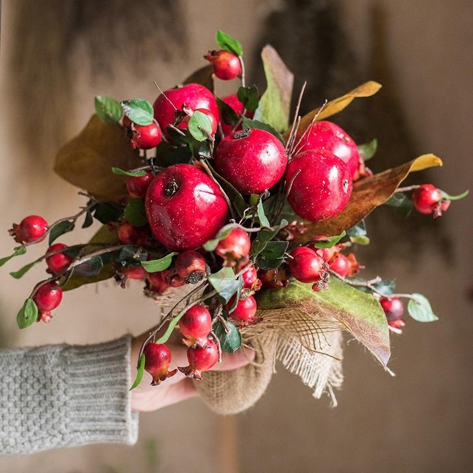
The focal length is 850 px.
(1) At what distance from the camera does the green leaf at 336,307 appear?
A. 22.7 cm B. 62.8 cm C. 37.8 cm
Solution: B
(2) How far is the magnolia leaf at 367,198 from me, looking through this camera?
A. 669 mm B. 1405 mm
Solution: A
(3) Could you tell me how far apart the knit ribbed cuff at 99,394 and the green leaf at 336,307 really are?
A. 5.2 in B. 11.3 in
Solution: B
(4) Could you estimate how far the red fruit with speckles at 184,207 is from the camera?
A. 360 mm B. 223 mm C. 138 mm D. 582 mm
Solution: D
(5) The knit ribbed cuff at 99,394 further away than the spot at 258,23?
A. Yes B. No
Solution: B
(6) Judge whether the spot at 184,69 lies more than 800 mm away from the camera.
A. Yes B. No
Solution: A
